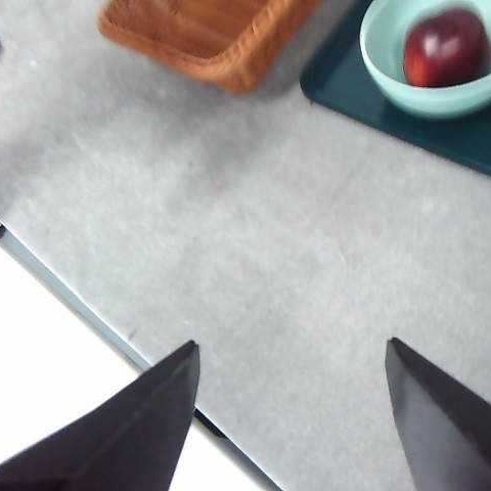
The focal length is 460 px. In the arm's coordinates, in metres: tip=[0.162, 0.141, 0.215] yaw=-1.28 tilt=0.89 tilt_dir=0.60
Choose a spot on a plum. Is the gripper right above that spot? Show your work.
Plum: at (446, 47)
Where the gripper would land: (399, 425)
Error right in the picture: about 0.063 m
Error up in the picture: about 0.233 m
Picture right, in the arm's axes = (cos(yaw), sin(yaw)) = (cos(-1.28), sin(-1.28)) = (0.287, -0.958)
Picture up, in the arm's axes = (-sin(yaw), cos(yaw)) = (0.958, 0.287)
Move = error right * picture right + error up * picture up = 0.063 * (0.287, -0.958) + 0.233 * (0.958, 0.287) = (0.241, 0.007) m
Goal = tip + move = (0.162, 0.141) + (0.241, 0.007) = (0.403, 0.148) m
Distance to move = sqrt(0.241^2 + 0.007^2) = 0.241 m
Lined up (within 0.02 m)? 0.241 >= 0.02, so no
